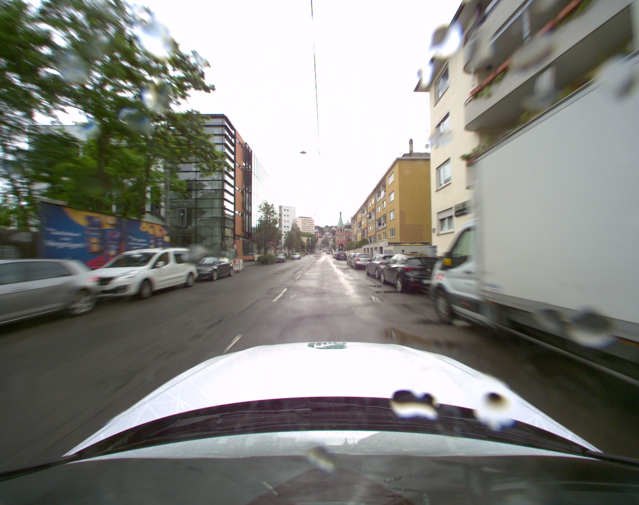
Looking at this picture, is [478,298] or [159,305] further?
[159,305]

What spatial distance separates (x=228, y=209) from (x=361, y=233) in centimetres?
4344

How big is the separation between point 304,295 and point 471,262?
5383 millimetres

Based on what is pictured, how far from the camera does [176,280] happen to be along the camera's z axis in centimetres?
985

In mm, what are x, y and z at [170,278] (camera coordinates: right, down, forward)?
(-6053, 1059, 9444)

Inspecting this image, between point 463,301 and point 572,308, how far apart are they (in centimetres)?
207

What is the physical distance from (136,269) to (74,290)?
85.9 inches

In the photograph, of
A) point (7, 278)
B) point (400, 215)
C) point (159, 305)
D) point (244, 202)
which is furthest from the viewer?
point (244, 202)

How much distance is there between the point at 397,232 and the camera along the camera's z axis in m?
34.2

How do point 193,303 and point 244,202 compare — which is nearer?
point 193,303

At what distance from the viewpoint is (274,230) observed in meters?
32.3

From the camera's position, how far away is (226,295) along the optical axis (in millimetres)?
8254

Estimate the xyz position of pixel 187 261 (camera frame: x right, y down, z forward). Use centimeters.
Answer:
(-611, 47, 1068)

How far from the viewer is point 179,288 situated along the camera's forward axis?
10.1 meters

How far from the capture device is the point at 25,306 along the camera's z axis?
4.90 meters

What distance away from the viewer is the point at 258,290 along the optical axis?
364 inches

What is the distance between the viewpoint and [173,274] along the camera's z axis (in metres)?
9.56

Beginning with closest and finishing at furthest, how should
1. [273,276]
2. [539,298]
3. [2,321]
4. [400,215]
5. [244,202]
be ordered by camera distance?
1. [539,298]
2. [2,321]
3. [273,276]
4. [400,215]
5. [244,202]

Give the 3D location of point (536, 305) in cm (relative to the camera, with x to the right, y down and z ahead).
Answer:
(248, 63, 279)

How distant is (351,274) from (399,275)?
6.57 m

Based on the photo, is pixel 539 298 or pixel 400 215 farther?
pixel 400 215

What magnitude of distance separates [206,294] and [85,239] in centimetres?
685

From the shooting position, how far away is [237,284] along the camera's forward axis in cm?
1109
